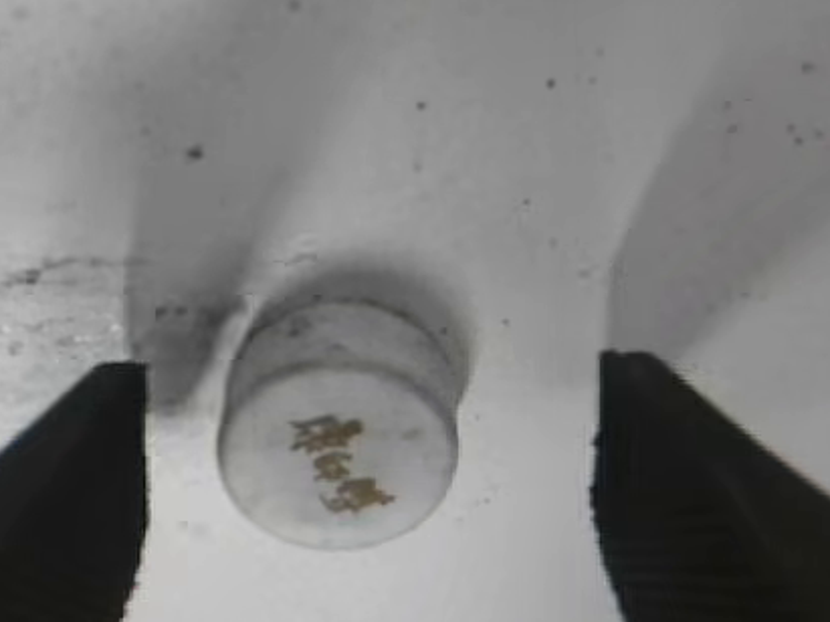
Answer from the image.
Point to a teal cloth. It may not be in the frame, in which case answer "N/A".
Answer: N/A
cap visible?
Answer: yes
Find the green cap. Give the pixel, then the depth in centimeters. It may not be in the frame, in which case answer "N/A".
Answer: N/A
